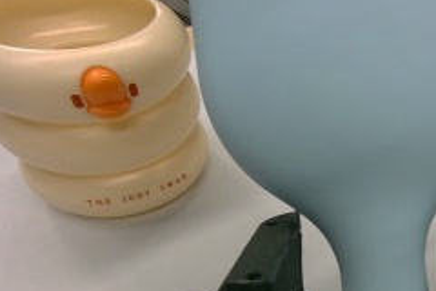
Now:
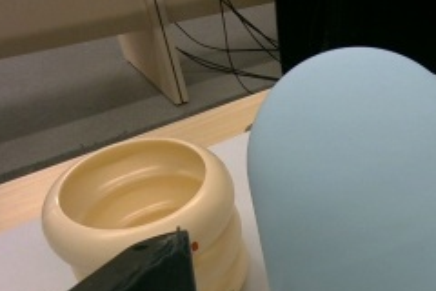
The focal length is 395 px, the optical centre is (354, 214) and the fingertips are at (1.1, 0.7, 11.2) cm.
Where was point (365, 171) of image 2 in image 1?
out of view
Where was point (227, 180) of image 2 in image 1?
[184, 36]
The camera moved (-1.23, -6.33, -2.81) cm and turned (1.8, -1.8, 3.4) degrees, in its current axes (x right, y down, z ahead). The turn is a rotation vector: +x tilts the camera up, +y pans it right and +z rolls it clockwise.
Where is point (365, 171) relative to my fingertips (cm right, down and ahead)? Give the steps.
Match in image 1: out of view, so can't triangulate
Depth: about 11.2 cm
Right of the camera = (x - centre x) * depth / focal length = (365 - 354) * 11.2 / 395 = 0.3 cm
Down from the camera = (y - centre y) * depth / focal length = (171 - 214) * 11.2 / 395 = -1.2 cm
From the fingertips = (right, down, depth) - fingertips = (0.3, -1.2, 11.2) - (1.1, 0.7, 11.2) = (-0.8, -1.9, 0.0) cm
Is that point where the fingertips would close? maybe
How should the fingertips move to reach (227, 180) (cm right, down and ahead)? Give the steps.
Match in image 1: (184, 36)
Lens distortion: small
With the camera's turn undone = (184, 36) rotated by (-1.8, 1.8, -3.4) degrees = (191, 63)
Disparity in y = 63 - 180 = -117 px
Pixels from centre = 63 - 214 = -151 px
Depth = (focal length * move down - pixels from centre * move ahead) / disparity = (395 * (-6.33) - (-151) * (-2.81)) / (-117) = (-2500.35 - 424.31) / (-117) = -2924.66 / (-117) = 25.0 cm
Right of the camera = (x - centre x) * depth / focal length = (227 - 354) * 25.0 / 395 = -8.0 cm
Down from the camera = (y - centre y) * depth / focal length = (180 - 214) * 25.0 / 395 = -2.2 cm
From the fingertips = (right, down, depth) - fingertips = (-8.0, -2.2, 25.0) - (1.1, 0.7, 11.2) = (-9.1, -2.9, 13.8) cm
Is that point where the fingertips would close? no
